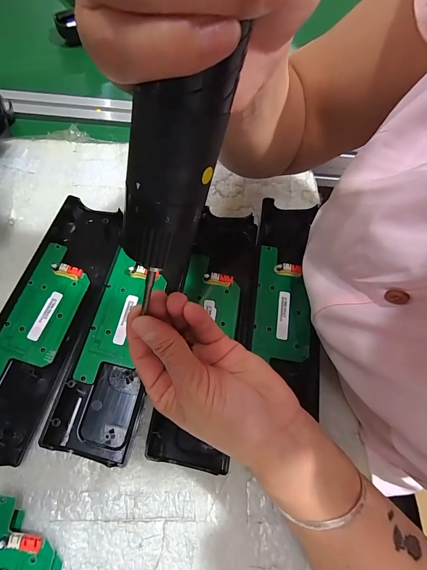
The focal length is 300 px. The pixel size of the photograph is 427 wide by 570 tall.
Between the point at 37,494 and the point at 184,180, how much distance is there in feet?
0.821

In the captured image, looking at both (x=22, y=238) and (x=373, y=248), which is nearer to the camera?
(x=373, y=248)

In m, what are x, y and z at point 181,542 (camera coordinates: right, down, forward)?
(-0.025, 0.195, 0.204)

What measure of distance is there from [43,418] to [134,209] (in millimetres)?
206

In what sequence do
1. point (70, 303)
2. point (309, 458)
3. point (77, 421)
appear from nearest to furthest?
point (309, 458), point (77, 421), point (70, 303)

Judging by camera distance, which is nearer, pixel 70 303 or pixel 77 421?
pixel 77 421

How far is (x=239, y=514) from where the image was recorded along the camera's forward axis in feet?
0.725

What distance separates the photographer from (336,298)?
222mm

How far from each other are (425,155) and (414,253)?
0.055 meters

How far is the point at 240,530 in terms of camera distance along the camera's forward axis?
216 mm

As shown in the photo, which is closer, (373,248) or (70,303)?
(373,248)

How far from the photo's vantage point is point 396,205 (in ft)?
0.567

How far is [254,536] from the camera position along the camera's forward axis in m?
0.217

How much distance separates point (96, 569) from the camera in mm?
185

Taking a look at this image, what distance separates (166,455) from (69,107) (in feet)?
1.429

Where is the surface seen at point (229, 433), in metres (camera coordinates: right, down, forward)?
(0.007, 0.084, 0.162)

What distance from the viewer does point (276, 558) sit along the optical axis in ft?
0.697

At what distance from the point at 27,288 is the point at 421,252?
0.291 m

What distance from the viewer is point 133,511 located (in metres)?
0.205

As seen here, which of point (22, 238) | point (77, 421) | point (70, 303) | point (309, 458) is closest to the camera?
point (309, 458)

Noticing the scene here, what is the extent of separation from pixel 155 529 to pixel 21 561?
94 mm

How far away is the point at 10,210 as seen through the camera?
0.999ft

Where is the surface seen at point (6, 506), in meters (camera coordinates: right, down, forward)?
(-0.148, 0.159, 0.178)
